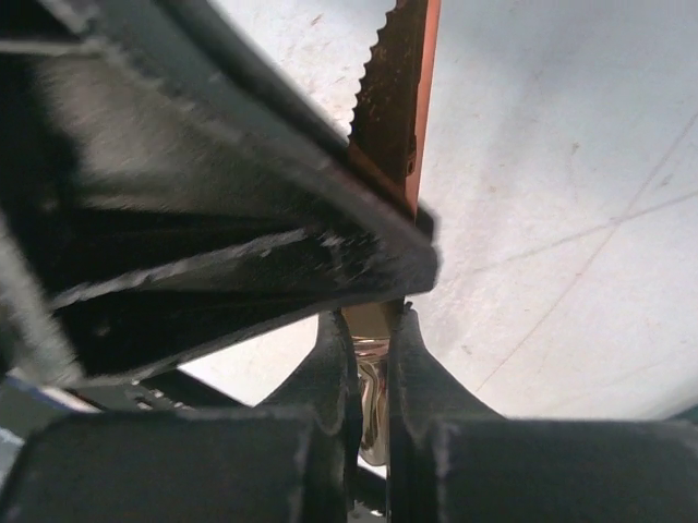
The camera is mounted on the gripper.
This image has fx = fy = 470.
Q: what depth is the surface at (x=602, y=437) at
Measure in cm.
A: About 3.1 centimetres.
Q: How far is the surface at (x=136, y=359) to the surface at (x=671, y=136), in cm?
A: Just about 19.7 centimetres.
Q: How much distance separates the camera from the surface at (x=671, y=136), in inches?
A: Maybe 6.8 inches.
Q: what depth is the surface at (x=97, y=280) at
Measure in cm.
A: 8.0 centimetres or so.
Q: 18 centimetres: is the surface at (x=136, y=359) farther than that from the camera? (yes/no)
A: No.
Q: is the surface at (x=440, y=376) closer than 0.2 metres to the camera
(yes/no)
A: Yes.
